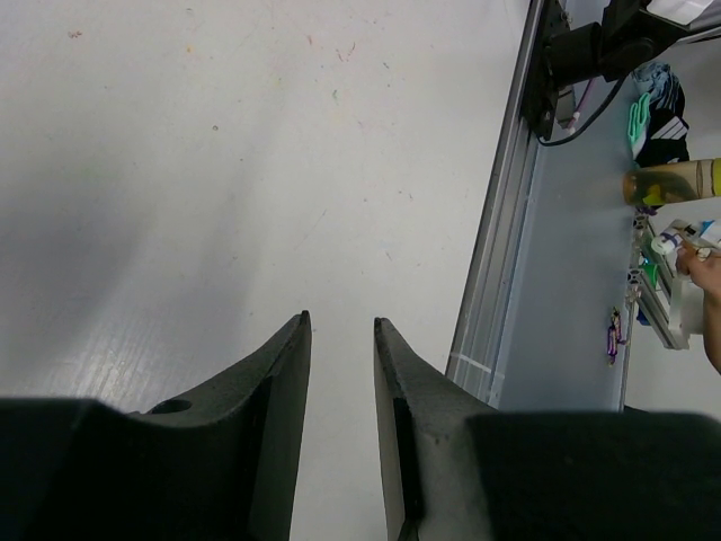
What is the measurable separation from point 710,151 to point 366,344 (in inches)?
37.25

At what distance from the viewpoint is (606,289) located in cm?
74.9

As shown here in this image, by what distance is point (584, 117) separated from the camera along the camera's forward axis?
663 mm

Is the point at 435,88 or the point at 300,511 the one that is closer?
the point at 300,511

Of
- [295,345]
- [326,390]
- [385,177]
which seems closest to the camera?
[295,345]

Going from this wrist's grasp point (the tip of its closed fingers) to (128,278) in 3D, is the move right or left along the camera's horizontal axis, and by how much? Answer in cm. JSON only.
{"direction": "left", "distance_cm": 11.0}

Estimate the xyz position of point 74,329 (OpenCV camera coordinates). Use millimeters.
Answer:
(-132, 26, 204)

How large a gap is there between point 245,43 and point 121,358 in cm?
19.6

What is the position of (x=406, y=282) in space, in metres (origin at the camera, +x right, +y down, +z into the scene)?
(0.040, 0.008, 0.375)

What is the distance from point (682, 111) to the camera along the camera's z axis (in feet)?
2.939

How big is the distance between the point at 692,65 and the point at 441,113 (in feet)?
2.684

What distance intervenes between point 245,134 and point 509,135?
1.135 ft

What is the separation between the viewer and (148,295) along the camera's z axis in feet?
0.744

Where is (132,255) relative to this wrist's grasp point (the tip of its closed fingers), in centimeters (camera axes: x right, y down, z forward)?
(-10.9, -2.7, 7.2)

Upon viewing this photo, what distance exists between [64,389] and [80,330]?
0.027m

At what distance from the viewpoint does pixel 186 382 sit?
0.241m

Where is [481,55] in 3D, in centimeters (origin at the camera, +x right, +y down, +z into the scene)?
(13.1, -23.2, 46.7)

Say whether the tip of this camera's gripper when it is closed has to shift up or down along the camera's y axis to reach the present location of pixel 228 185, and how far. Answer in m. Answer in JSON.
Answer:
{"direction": "up", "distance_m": 0.069}

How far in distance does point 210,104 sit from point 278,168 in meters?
0.056

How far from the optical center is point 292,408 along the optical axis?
0.108 meters

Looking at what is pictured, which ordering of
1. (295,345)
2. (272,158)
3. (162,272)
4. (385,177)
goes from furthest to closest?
(385,177)
(272,158)
(162,272)
(295,345)

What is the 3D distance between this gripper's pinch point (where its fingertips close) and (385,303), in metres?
0.209

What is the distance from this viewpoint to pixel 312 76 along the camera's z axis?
0.304 metres

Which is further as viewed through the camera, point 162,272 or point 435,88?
point 435,88

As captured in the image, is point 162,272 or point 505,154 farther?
point 505,154

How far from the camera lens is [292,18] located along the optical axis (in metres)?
0.292

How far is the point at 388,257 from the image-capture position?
35.9cm
